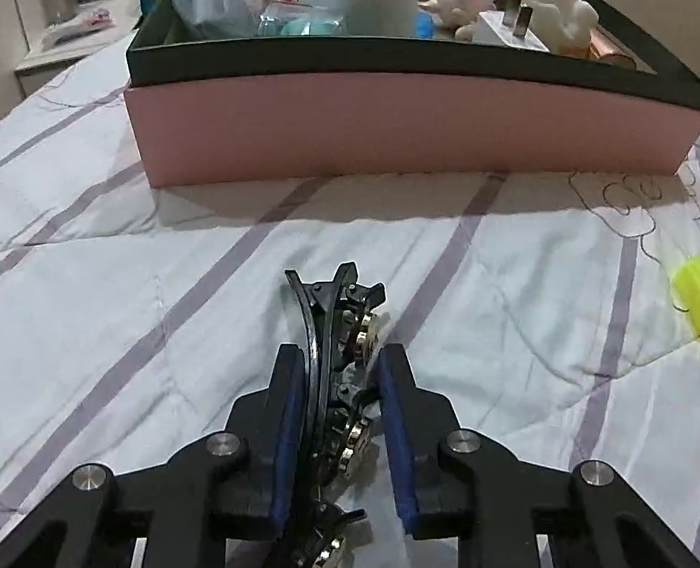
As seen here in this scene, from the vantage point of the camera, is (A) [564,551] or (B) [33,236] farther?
(B) [33,236]

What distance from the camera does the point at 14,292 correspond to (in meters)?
0.12

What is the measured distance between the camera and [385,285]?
0.467 feet

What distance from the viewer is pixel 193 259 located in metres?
0.14

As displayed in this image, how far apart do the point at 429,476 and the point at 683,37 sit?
220.1cm

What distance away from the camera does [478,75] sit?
0.473 ft

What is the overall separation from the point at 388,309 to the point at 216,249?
0.198 feet

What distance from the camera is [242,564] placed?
0.295 feet

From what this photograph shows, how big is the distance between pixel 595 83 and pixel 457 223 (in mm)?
88

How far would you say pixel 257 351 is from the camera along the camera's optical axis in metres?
0.12

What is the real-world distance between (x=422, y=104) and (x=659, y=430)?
0.14 metres

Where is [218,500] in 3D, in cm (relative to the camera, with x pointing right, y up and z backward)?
(-2.2, -3.7, -6.7)

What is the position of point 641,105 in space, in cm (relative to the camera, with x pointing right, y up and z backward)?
(13.7, 7.9, -16.1)

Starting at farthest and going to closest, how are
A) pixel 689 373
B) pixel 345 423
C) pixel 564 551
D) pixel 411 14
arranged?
pixel 411 14
pixel 689 373
pixel 345 423
pixel 564 551

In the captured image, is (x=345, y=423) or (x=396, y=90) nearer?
(x=345, y=423)

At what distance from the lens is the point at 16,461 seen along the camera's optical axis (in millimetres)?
92

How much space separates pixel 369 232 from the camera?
155mm

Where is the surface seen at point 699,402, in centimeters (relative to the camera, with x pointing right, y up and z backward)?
(13.0, -4.8, -12.3)

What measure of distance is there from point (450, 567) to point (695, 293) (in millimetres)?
145

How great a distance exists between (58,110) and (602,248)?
0.895 ft

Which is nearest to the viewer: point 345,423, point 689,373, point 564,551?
point 564,551

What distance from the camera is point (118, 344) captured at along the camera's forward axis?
0.392 feet

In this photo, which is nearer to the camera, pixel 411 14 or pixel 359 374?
pixel 359 374
